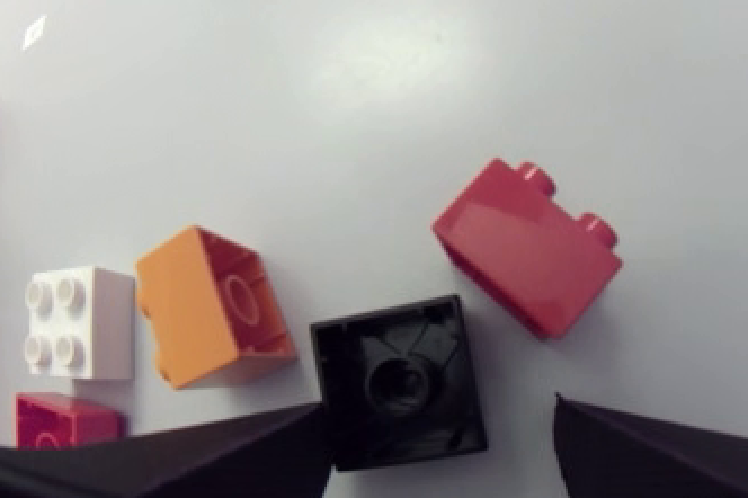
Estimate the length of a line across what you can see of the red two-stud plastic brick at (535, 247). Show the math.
Real size ~ 3.1 cm
Edge pixels: (467, 187), (593, 299)
Size in pixels = sqrt((593 - 467)**2 + (299 - 187)**2) = 169 px
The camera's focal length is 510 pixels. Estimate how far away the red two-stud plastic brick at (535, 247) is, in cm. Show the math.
Distance from the camera = focal length * real size / size in pixels = 510 * 3.1 / 169 = 9.4 cm
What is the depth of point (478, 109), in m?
0.130
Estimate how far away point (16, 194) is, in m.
0.150
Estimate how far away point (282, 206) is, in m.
0.133
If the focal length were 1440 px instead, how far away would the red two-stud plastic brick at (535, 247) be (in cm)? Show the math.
Distance from the camera = focal length * real size / size in pixels = 1440 * 3.1 / 169 = 26.4 cm
